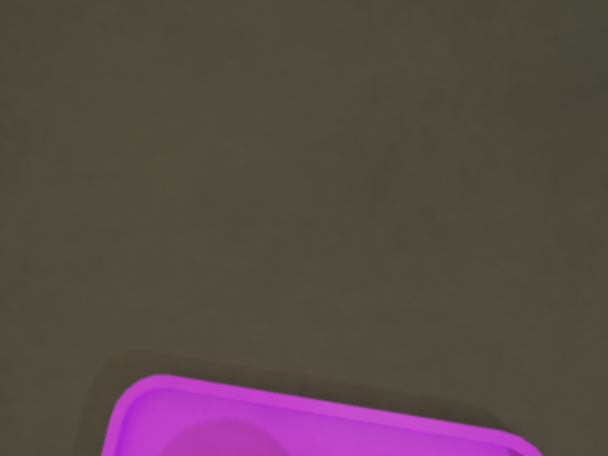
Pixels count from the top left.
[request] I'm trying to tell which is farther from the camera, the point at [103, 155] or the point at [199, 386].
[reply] the point at [103, 155]
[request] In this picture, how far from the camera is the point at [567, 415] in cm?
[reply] 36.5 centimeters
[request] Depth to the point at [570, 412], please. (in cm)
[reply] 36.5 centimeters
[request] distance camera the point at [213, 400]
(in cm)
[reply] 38.7 centimeters
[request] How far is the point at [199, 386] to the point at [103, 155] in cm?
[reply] 17.6 centimeters
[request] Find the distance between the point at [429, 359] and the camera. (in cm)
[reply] 38.4 centimeters
